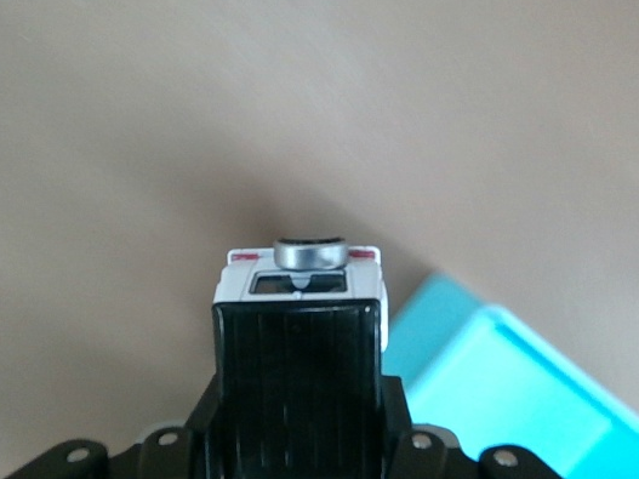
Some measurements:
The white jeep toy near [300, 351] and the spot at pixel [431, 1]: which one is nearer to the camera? The white jeep toy near [300, 351].
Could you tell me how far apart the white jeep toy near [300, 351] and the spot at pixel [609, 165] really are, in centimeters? 32.2 centimeters.
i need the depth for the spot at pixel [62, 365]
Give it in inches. 13.8 inches.
